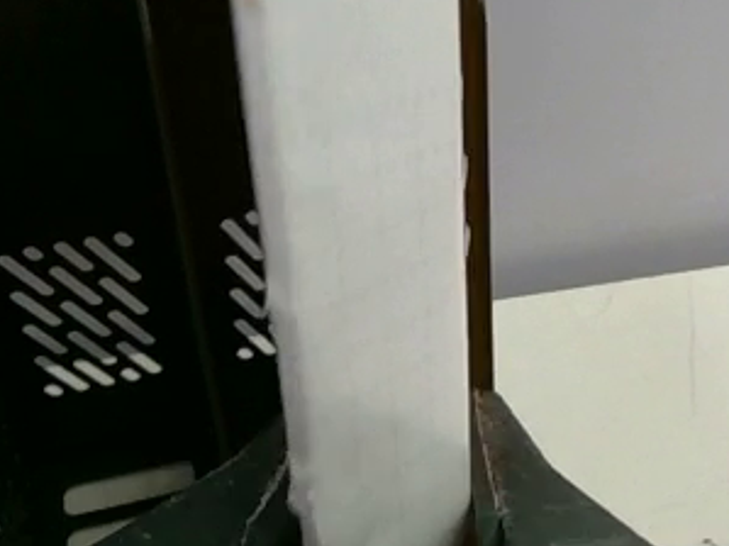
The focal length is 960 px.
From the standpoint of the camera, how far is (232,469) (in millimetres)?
107

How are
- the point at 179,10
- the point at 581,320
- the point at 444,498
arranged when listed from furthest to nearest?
the point at 581,320
the point at 179,10
the point at 444,498

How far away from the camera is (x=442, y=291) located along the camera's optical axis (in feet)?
0.297

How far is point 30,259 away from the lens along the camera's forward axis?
14.36 inches

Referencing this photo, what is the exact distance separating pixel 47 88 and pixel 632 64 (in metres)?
0.265

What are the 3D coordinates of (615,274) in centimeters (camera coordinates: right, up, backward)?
(14.7, -0.1, -55.2)

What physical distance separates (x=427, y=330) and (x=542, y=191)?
412 millimetres

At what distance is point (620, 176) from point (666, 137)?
3.1cm

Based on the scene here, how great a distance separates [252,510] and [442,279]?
30 mm

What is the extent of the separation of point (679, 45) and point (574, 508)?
39.3 centimetres

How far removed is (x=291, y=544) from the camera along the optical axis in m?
0.101

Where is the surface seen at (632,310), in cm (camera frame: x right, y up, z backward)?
(15.1, -2.1, -52.9)

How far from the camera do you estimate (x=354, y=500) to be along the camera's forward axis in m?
0.090

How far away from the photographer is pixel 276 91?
0.073 metres

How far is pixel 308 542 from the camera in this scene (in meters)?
0.089

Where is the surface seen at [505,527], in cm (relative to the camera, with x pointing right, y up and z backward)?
(1.3, -2.4, -8.8)

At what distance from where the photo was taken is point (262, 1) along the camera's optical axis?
0.070m

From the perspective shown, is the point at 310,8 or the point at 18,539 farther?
the point at 18,539

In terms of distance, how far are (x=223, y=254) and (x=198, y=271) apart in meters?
0.012

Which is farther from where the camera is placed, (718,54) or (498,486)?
(718,54)

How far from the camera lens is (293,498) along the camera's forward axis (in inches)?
3.49

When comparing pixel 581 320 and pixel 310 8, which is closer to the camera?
pixel 310 8

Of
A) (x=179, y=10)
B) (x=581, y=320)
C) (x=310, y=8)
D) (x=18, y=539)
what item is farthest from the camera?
(x=581, y=320)
